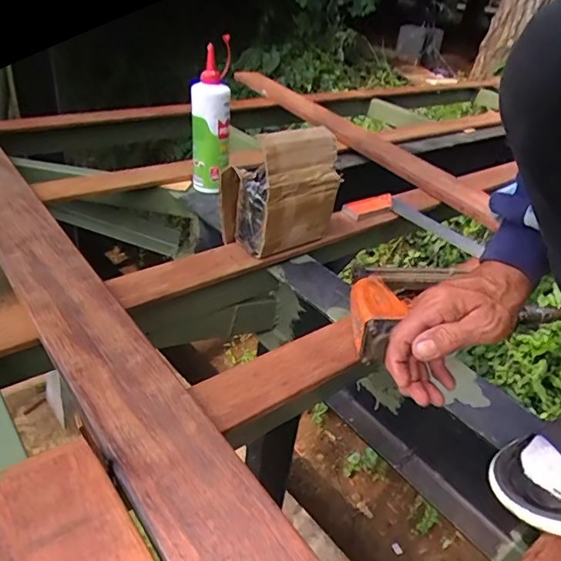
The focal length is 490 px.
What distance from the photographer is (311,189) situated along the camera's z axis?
2.245 ft

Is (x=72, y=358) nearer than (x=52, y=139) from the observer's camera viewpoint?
Yes

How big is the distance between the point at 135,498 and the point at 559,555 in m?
0.331

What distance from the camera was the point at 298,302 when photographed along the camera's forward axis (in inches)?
29.29

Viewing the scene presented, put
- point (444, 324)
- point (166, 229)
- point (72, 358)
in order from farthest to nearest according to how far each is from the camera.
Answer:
point (166, 229) → point (72, 358) → point (444, 324)

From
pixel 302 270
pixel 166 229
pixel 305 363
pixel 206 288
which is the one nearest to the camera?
pixel 305 363

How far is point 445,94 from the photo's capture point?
6.313 ft

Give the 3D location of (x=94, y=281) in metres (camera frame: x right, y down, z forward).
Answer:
(-0.225, 0.001, 0.594)

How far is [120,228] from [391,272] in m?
0.576

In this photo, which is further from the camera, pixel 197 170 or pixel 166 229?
pixel 166 229

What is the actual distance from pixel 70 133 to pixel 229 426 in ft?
2.967

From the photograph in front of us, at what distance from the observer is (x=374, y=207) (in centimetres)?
87.0

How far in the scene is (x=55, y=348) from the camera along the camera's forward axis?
47.7 cm

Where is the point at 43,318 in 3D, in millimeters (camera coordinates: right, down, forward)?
(-247, 40, 512)

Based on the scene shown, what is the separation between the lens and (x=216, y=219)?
86.9 centimetres

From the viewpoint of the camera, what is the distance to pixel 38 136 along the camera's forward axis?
102.3 cm

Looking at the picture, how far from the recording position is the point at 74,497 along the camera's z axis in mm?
361

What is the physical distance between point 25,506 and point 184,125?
117.1 centimetres

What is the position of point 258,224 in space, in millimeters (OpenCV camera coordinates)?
(-30, -76, 671)

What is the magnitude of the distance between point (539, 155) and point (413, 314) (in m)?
0.147

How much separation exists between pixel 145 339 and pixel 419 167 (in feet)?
2.467

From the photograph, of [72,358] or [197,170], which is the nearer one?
[72,358]

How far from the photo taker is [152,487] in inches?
14.63
